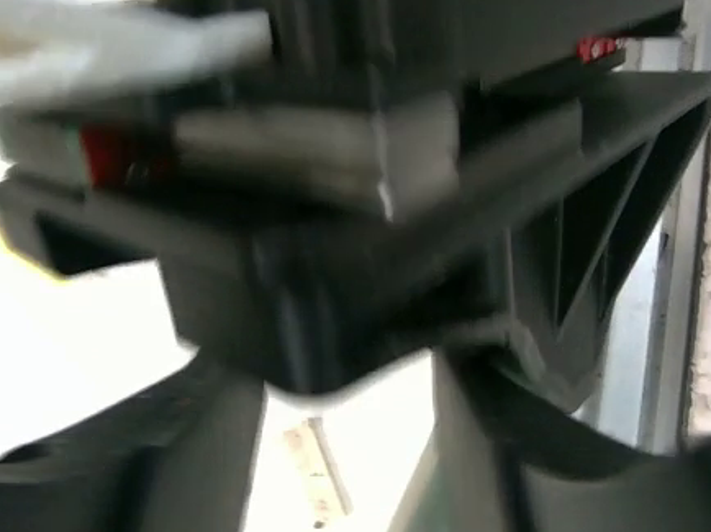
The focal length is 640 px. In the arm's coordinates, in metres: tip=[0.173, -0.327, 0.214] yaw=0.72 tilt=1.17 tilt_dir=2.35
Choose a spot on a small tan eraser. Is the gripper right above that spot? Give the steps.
Small tan eraser: at (318, 470)
Going straight down, the gripper lands at: (350, 336)
Gap right in the image ≈ -0.051 m
Gap up in the image ≈ -0.036 m
Image right, in the arm's axes = (cos(yaw), sin(yaw)) = (cos(0.72), sin(0.72)) = (0.752, 0.659)
Image up, in the arm's axes = (-sin(yaw), cos(yaw)) = (-0.659, 0.752)
Move = gap right · image right + gap up · image up = -0.051 · (0.752, 0.659) + (-0.036) · (-0.659, 0.752) = (-0.015, -0.061) m
New position = tip + move = (0.173, -0.327) + (-0.015, -0.061) = (0.158, -0.388) m
Distance to move = √((-0.015)² + (-0.061)²) = 0.063 m
Lined up (within 0.02 m)? 0.063 ≥ 0.02, so no
